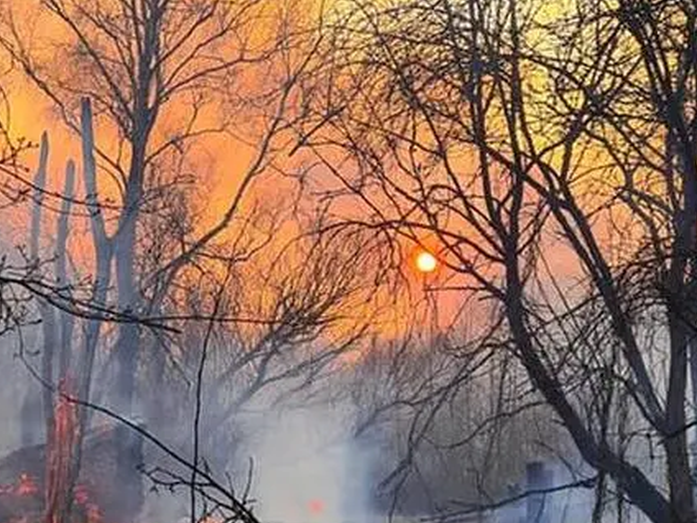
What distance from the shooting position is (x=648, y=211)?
10.1 metres

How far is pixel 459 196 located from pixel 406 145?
1.35 m

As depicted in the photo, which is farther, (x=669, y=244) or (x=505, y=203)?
(x=505, y=203)

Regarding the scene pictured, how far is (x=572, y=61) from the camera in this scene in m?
6.96

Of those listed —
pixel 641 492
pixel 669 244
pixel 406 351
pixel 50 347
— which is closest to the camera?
pixel 669 244

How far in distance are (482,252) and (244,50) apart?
14.7 m

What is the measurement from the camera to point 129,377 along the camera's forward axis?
2256cm

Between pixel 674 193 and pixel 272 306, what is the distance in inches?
555

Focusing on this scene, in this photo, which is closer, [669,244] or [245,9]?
[669,244]

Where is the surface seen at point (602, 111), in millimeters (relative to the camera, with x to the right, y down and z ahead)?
(1335, -799, 6543)

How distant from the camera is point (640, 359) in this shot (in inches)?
303

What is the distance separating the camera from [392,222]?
342 inches

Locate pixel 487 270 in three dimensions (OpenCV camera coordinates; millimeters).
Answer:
(1098, 72, 9758)

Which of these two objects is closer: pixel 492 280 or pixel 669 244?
pixel 669 244

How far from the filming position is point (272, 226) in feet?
78.4

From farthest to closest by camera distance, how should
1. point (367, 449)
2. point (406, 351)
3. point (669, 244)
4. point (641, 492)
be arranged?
point (367, 449), point (406, 351), point (641, 492), point (669, 244)

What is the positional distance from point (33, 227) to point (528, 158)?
13.0m

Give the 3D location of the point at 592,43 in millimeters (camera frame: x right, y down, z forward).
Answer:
(1486, -1340, 7571)

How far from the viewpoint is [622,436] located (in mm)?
6343

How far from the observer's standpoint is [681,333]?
282 inches

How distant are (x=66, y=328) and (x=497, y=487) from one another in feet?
31.7

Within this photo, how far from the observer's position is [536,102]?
26.7 feet

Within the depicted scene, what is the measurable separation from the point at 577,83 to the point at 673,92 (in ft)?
1.76
